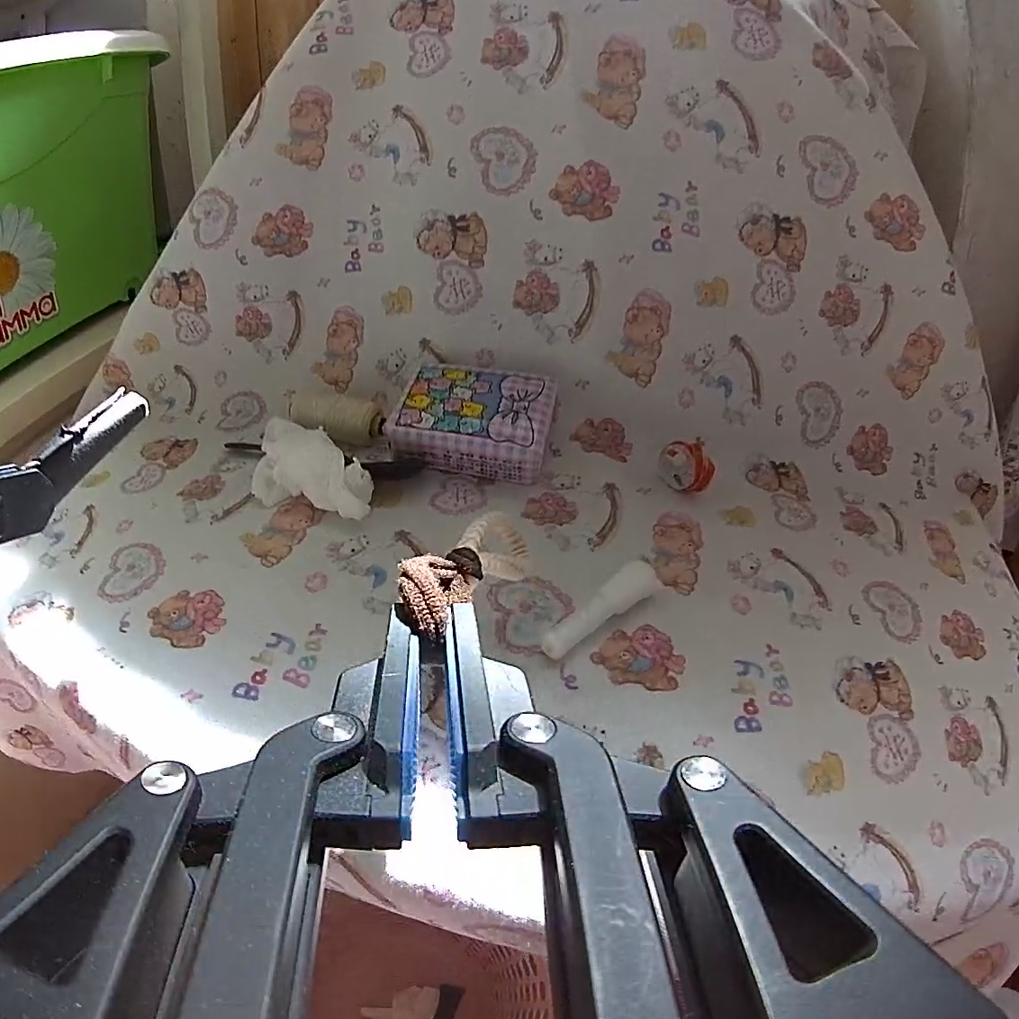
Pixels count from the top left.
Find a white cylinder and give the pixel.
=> 603,602
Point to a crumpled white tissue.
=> 312,473
